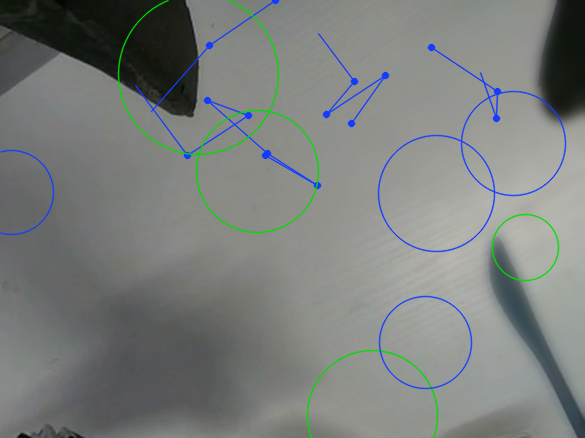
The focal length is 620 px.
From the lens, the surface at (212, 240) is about 36 cm away.
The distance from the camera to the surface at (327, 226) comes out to 34 cm.
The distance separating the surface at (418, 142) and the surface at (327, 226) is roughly 7 cm.
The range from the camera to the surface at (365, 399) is 35 cm.
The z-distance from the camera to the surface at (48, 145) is 38 cm.
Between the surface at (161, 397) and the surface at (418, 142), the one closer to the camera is the surface at (418, 142).
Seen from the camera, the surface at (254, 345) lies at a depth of 37 cm.
